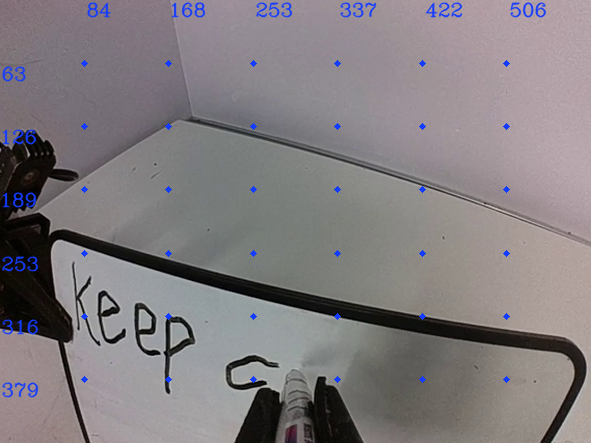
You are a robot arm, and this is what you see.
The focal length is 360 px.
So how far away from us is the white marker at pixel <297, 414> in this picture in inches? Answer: It's about 3.1 inches away.
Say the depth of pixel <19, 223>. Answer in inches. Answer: Roughly 8.6 inches.
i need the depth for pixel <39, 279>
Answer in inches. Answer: Depth: 7.8 inches.
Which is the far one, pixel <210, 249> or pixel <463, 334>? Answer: I'd go with pixel <210, 249>.
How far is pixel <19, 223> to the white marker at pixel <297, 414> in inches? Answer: It's about 10.2 inches.
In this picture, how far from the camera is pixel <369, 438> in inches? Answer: I'd say 5.7 inches.
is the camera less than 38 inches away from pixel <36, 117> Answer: yes
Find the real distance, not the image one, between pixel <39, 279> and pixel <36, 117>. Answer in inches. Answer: My estimate is 19.5 inches.
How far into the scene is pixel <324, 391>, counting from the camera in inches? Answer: Roughly 3.5 inches.
